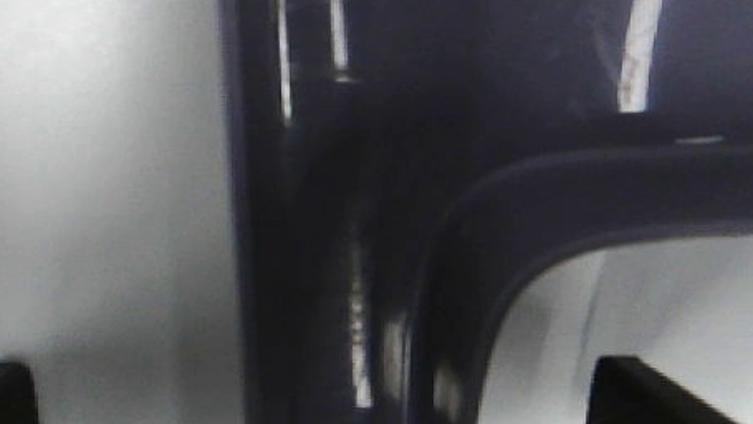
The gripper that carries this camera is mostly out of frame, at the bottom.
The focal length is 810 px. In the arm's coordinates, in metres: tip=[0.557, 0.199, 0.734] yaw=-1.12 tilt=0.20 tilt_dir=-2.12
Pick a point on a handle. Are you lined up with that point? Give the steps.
Handle: pixel (328, 338)
Where the gripper would land: (304, 390)
Gap right in the image ≈ 0.004 m
Gap up in the image ≈ 0.009 m
Image right, in the arm's axes = (cos(yaw), sin(yaw)) = (cos(-1.12), sin(-1.12)) = (0.436, -0.900)
Image up, in the arm's axes = (-sin(yaw), cos(yaw)) = (0.900, 0.436)
Move = gap right × image right + gap up × image up = 0.004 × (0.436, -0.900) + 0.009 × (0.900, 0.436) = (0.010, 0.000) m
Goal = tip + move = (0.557, 0.199) + (0.010, 0.000) = (0.567, 0.199) m
Length of the move = √(0.010² + 0.000²) = 0.010 m
Lined up (within 0.02 m)? 0.010 < 0.02, so yes
